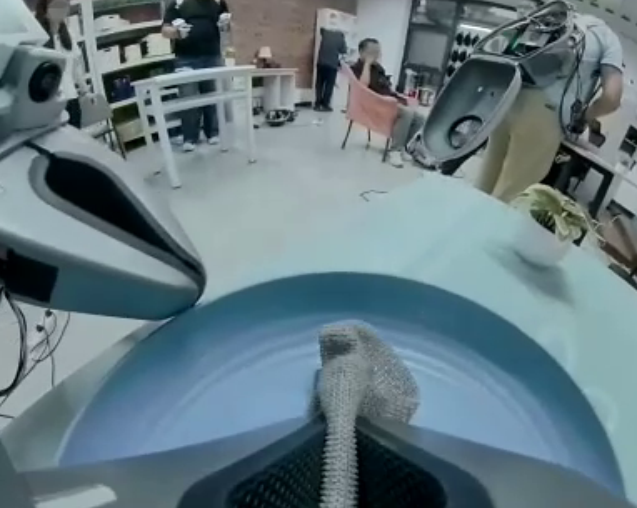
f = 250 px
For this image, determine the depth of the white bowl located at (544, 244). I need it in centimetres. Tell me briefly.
The white bowl located at (544, 244) appears at a camera distance of 18.6 centimetres.

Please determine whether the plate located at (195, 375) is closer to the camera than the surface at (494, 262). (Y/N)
Y

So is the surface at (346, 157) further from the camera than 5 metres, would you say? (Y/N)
N

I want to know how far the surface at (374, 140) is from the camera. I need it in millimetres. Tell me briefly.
The distance between the lens and the surface at (374, 140) is 3162 millimetres.

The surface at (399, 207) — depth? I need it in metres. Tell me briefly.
The distance between the lens and the surface at (399, 207) is 0.270 metres.

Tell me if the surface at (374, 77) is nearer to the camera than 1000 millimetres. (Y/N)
N

